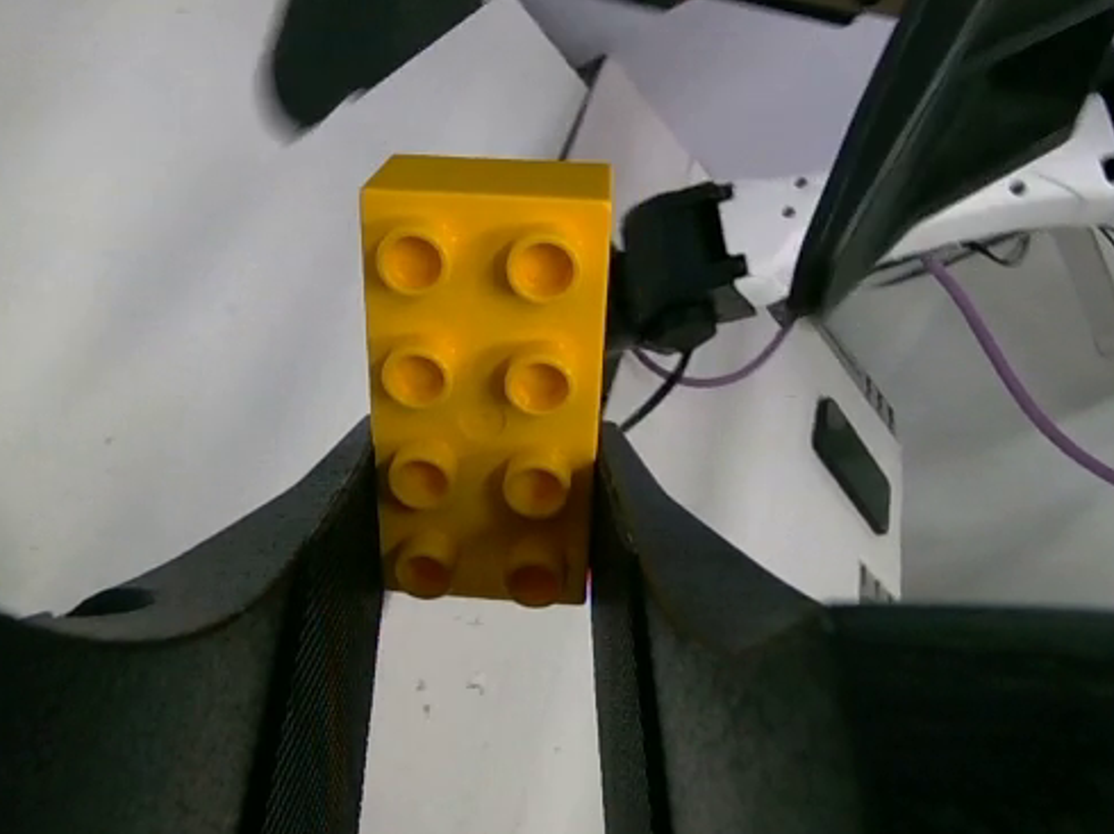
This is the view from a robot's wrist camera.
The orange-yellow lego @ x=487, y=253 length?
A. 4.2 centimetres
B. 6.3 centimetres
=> B.
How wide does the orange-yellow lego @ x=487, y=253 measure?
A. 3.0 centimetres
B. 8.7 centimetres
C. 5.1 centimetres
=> A.
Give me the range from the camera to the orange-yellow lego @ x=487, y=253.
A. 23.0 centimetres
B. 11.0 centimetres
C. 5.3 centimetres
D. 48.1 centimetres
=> B.
